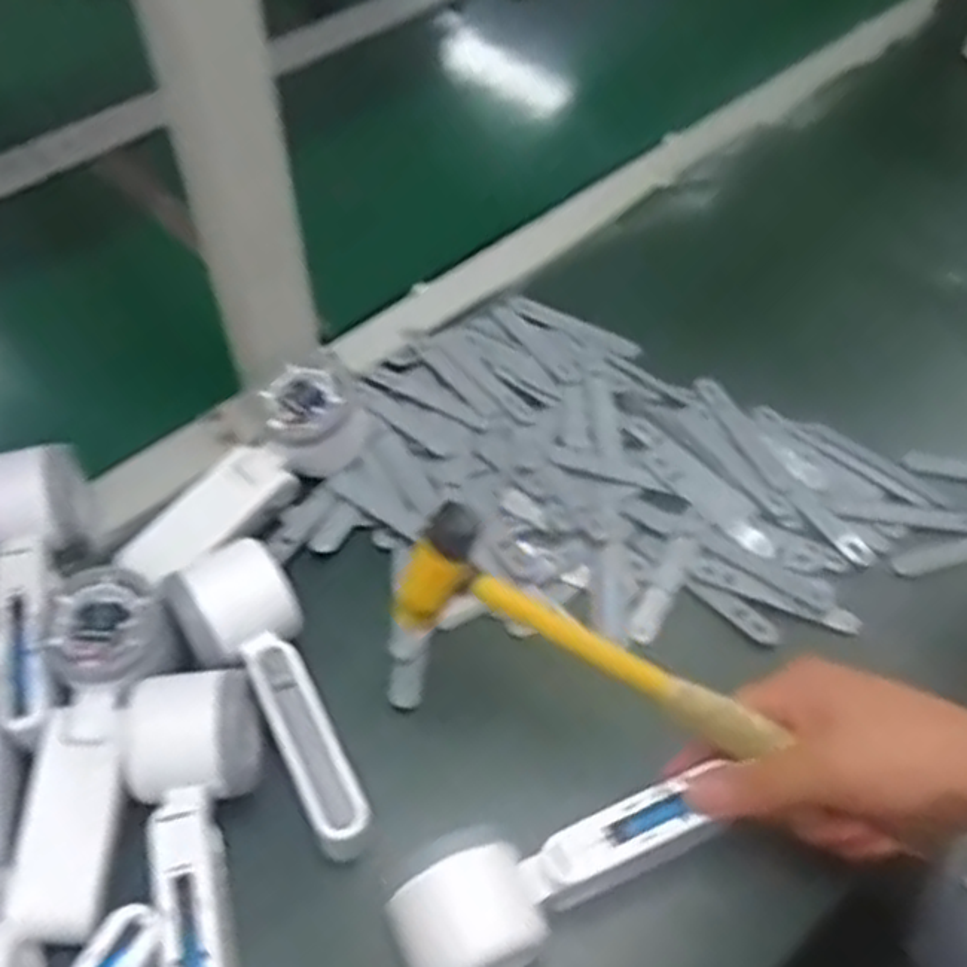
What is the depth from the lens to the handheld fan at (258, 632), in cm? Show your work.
Opposite edges: (208, 553), (359, 855)
Actual size across the line of sight ≈ 16.5 cm
Size in the image = sqrt((359 - 208)^2 + (855 - 553)^2) = 338 px
Focal length ≈ 1010 px
Depth = focal length * actual size / size in the image = 1010 * 16.5 / 338 = 49.3 cm
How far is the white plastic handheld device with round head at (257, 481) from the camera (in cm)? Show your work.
Opposite edges: (121, 566), (345, 368)
Actual size across the line of sight ≈ 16.9 cm
Size in the image = sqrt((345 - 121)^2 + (566 - 368)^2) = 299 px
Depth = focal length * actual size / size in the image = 1010 * 16.9 / 299 = 57.1 cm
